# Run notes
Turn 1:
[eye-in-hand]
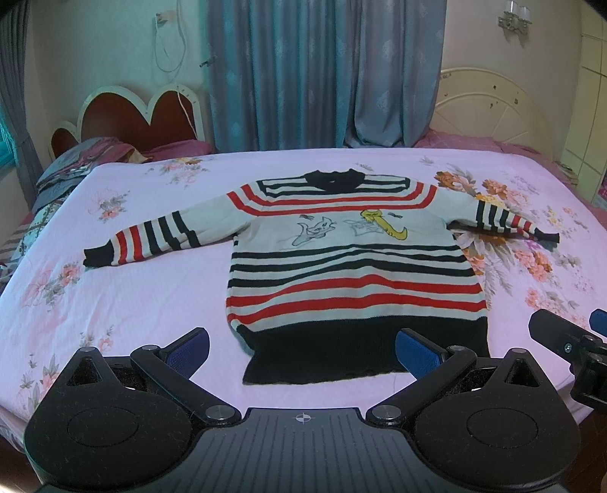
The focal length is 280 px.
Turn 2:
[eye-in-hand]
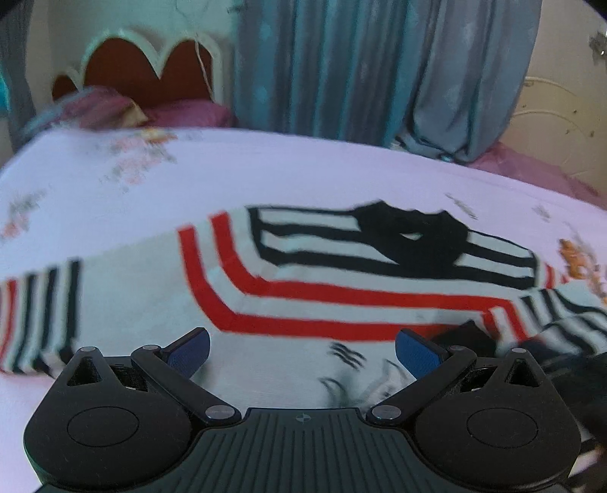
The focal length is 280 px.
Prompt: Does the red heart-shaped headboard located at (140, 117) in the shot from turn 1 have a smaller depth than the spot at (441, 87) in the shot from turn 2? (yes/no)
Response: no

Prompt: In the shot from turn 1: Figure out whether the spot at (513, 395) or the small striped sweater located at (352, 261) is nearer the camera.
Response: spot at (513, 395)

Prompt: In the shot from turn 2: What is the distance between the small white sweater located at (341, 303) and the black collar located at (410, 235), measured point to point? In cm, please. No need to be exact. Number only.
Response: 14

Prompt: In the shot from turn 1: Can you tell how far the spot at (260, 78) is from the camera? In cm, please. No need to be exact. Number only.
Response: 144

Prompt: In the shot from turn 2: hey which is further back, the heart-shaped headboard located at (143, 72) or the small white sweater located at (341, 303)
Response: heart-shaped headboard

